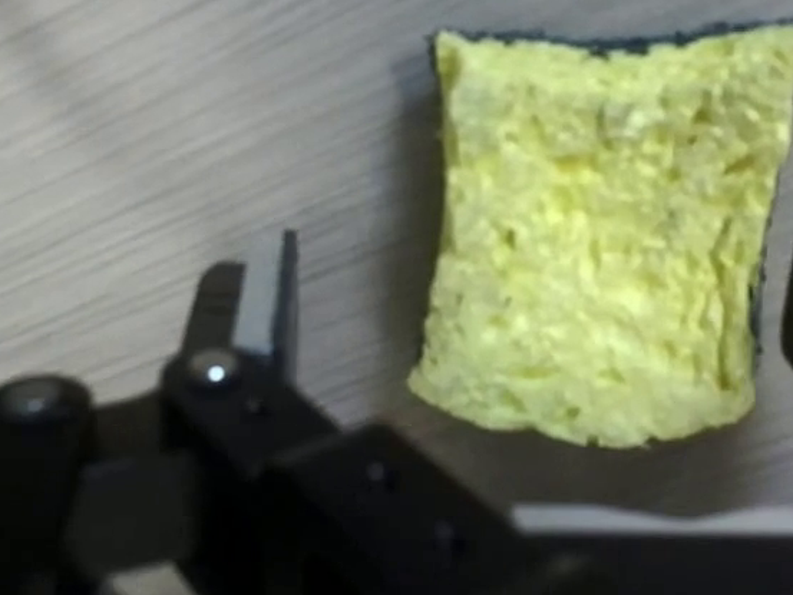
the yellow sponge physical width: 45 millimetres
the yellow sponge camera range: 146 millimetres
